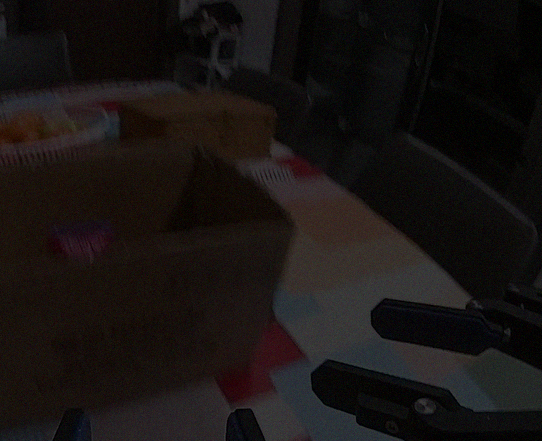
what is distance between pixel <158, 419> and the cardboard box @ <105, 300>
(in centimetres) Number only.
12.6
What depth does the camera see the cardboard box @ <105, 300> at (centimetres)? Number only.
22.4
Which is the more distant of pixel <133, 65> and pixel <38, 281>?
pixel <133, 65>
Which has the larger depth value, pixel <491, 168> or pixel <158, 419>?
pixel <491, 168>
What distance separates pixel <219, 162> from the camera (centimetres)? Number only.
36.0
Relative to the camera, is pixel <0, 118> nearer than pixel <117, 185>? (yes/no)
No.
